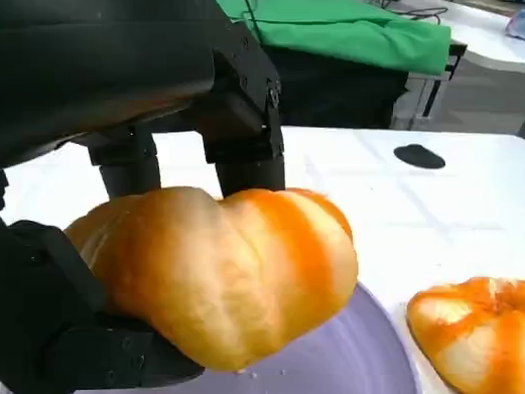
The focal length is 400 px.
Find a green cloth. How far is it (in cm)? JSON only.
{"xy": [355, 30], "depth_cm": 62.2}
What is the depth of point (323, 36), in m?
0.613
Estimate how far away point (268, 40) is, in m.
0.602
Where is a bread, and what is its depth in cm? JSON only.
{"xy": [474, 327], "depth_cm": 21.3}
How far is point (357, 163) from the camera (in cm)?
44.4
